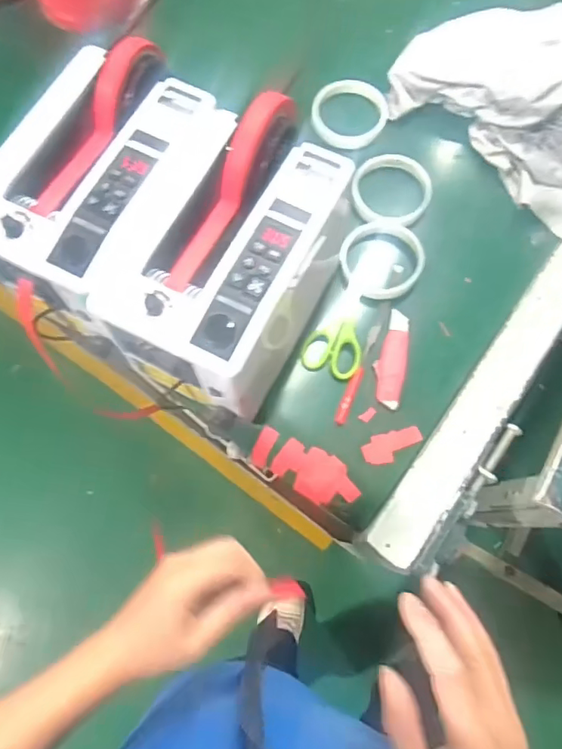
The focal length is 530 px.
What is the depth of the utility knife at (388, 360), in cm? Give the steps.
Edge pixels: (401, 313), (383, 406)
True size across the line of sight ~ 9.5 cm
Apparent size = sqrt((401 - 383)**2 + (406 - 313)**2) = 95 px
Distance = focal length * true size / apparent size = 530 * 9.5 / 95 = 53.0 cm
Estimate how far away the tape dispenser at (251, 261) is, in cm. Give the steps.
Edge pixels: (318, 146), (189, 393)
True size across the line of sight ~ 25.1 cm
Apparent size = sqrt((318 - 189)**2 + (393 - 146)**2) = 279 px
Distance = focal length * true size / apparent size = 530 * 25.1 / 279 = 47.7 cm
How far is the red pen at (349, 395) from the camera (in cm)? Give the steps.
Edge pixels: (361, 366), (338, 425)
True size across the line of sight ~ 6.2 cm
Apparent size = sqrt((361 - 338)**2 + (425 - 366)**2) = 63 px
Distance = focal length * true size / apparent size = 530 * 6.2 / 63 = 52.2 cm
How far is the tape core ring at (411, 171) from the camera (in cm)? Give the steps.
Edge pixels: (351, 190), (432, 190)
True size across the line of sight ~ 8.8 cm
Apparent size = 432 - 351 = 81 px
Distance = focal length * true size / apparent size = 530 * 8.8 / 81 = 57.6 cm
